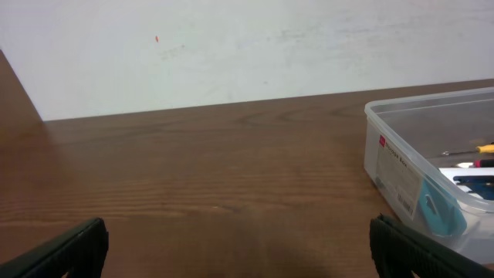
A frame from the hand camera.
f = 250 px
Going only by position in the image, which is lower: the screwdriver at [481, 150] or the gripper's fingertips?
the gripper's fingertips

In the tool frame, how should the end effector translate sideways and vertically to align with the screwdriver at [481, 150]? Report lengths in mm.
335 mm right / 100 mm down

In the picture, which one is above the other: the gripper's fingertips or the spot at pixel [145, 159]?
the spot at pixel [145, 159]

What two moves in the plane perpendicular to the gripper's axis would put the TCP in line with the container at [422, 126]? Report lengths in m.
0.239 m right / 0.062 m down

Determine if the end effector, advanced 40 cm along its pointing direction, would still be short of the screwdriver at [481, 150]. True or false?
false

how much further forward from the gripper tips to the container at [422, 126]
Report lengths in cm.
24.4 cm

